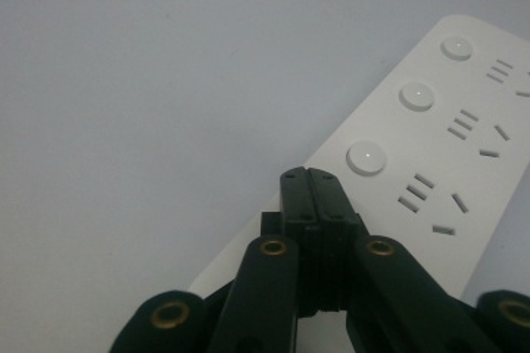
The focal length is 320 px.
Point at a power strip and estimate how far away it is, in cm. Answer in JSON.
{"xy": [427, 153], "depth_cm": 13.0}
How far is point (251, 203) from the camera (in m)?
0.148
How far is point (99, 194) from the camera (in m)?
0.146
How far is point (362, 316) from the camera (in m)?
0.069
